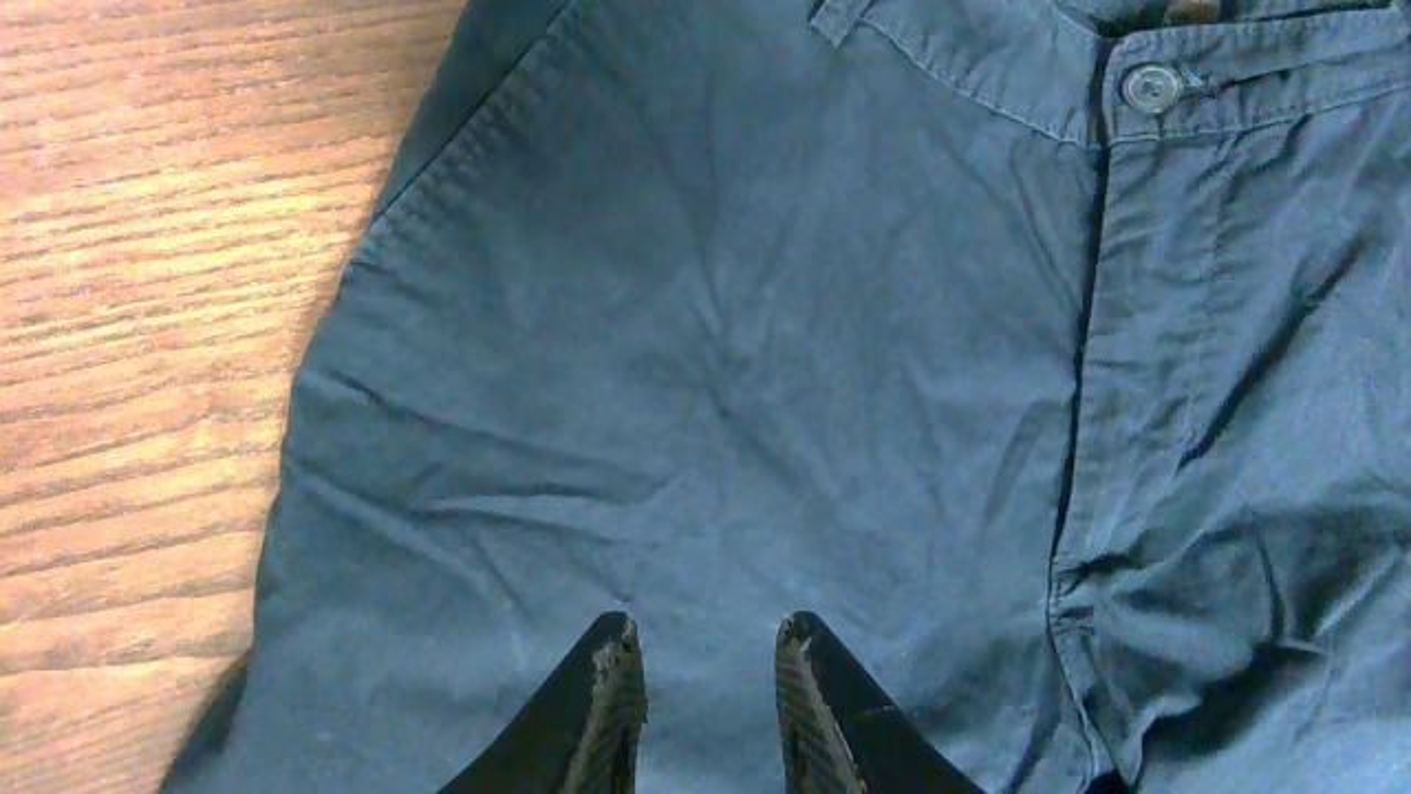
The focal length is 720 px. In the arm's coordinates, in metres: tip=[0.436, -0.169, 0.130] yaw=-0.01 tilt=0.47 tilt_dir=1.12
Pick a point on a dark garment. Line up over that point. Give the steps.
Dark garment: at (869, 318)
Spot straight below the gripper: (615, 489)
Offset right in the picture ≈ 0.084 m
Offset up in the picture ≈ 0.056 m
Picture right, in the arm's axes = (cos(yaw), sin(yaw)) = (cos(-0.01), sin(-0.01)) = (1.000, -0.010)
Picture up, in the arm's axes = (-sin(yaw), cos(yaw)) = (0.010, 1.000)
Move = offset right × picture right + offset up × picture up = 0.084 × (1.000, -0.010) + 0.056 × (0.010, 1.000) = (0.085, 0.055) m
Target = tip + move = (0.436, -0.169) + (0.085, 0.055) = (0.521, -0.114) m
Distance to move = √(0.085² + 0.055²) = 0.101 m
Lined up before moving (within 0.02 m)? 0.101 ≥ 0.02, so no
